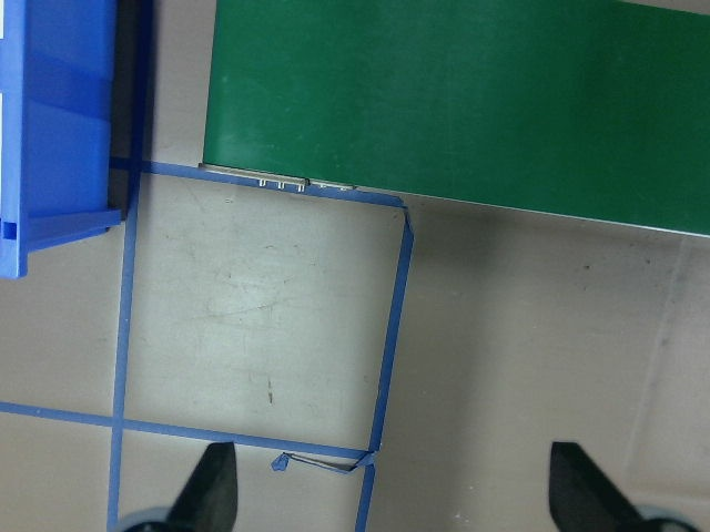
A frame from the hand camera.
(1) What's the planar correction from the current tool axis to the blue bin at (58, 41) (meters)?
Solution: Move 0.212 m to the left and 0.186 m up.
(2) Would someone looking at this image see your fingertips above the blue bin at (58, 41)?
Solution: No.
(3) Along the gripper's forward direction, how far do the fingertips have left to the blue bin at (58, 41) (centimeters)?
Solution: Roughly 19.9 cm ahead of the tips.
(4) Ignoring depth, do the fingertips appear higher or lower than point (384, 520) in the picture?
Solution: In the picture, the fingertips appear higher than point (384, 520).
